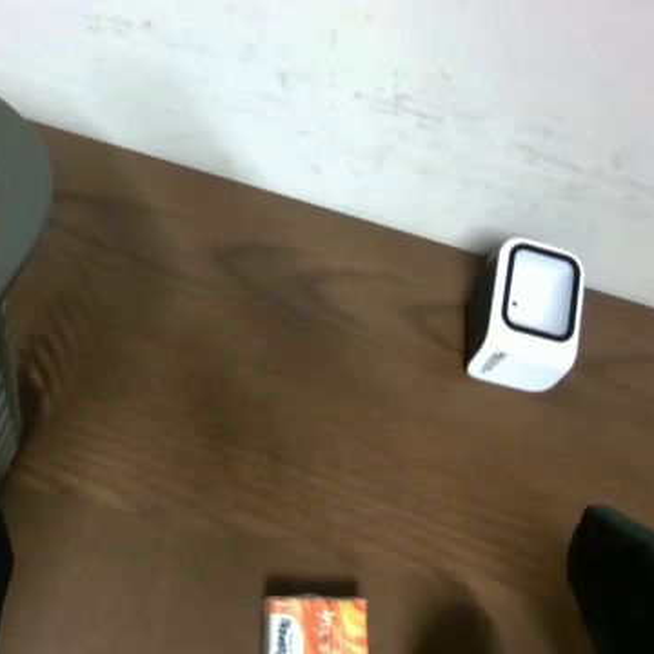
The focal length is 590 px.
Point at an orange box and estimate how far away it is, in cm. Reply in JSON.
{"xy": [315, 625], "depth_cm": 40.4}
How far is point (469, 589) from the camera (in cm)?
47.1
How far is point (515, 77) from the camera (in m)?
0.478
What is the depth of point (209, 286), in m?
0.558
